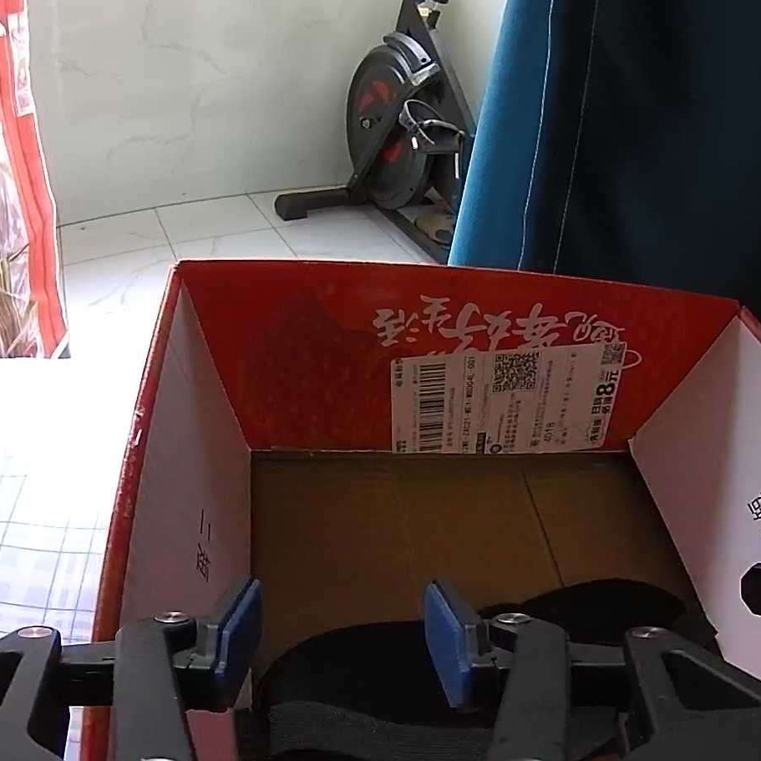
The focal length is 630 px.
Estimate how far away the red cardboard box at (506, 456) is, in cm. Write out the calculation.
Real span ≈ 16.1 cm
Endpoints: (496, 601), (519, 273)
Apparent span = √((519 - 496)² + (601 - 273)²) = 329 px
Depth = focal length × real span / apparent span = 630 × 16.1 / 329 = 30.8 cm
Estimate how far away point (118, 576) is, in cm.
15.6
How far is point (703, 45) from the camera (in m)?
0.29
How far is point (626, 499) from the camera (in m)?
0.34
